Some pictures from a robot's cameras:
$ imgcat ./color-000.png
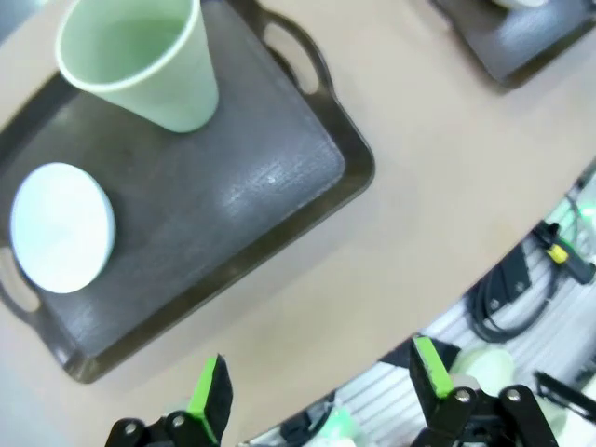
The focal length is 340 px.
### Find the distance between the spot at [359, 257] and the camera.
0.341 metres

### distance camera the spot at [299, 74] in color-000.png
0.306 metres

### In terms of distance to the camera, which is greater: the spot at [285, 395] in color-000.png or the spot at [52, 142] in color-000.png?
the spot at [285, 395] in color-000.png

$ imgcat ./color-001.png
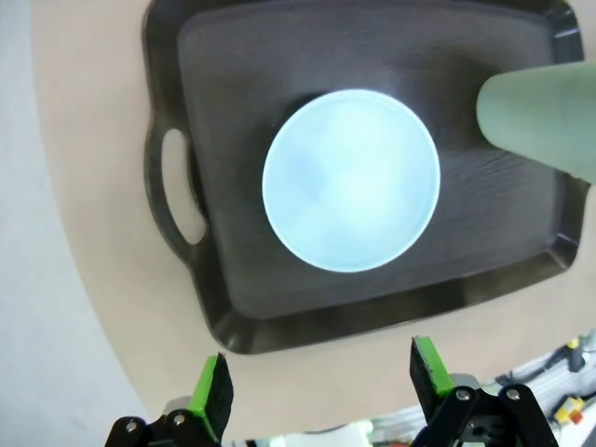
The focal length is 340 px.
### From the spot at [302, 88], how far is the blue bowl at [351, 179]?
0.074 metres

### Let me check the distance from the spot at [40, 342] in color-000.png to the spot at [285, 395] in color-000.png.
0.271 metres

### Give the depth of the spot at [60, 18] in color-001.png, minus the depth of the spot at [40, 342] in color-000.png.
-0.100 metres

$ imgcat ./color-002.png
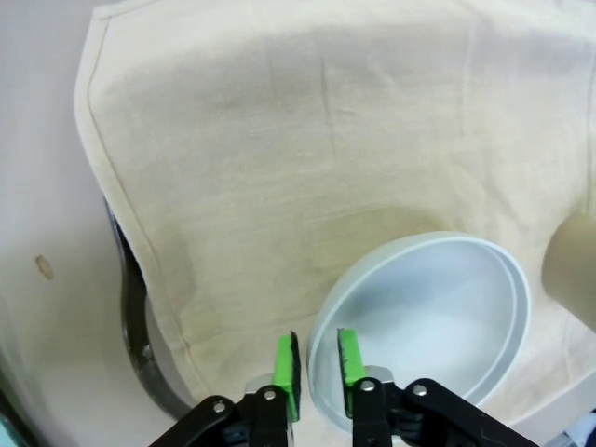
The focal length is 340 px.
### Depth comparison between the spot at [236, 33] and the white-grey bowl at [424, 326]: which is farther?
the white-grey bowl at [424, 326]

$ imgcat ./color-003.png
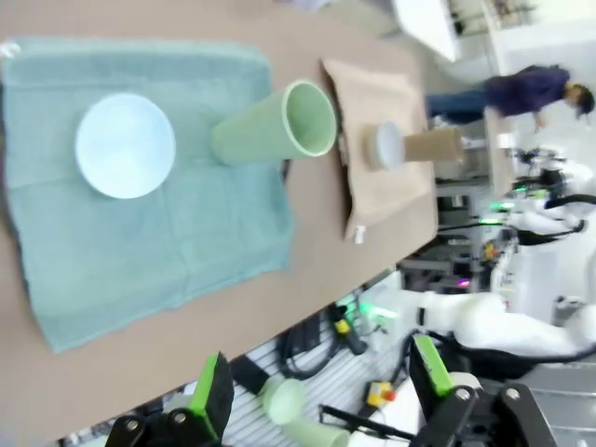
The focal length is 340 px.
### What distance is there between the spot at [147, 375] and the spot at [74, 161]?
0.296 metres

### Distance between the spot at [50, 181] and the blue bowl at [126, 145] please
0.095 metres

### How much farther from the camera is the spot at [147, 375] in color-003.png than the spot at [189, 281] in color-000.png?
0.111 metres

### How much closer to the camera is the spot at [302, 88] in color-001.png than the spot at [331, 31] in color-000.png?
0.079 metres

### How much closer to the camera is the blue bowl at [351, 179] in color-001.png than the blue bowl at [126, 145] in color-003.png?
0.108 metres

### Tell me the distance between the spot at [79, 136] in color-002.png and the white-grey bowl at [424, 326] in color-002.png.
0.197 metres

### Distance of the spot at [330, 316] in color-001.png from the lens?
0.294 metres

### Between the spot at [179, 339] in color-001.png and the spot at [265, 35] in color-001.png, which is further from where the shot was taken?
the spot at [179, 339] in color-001.png

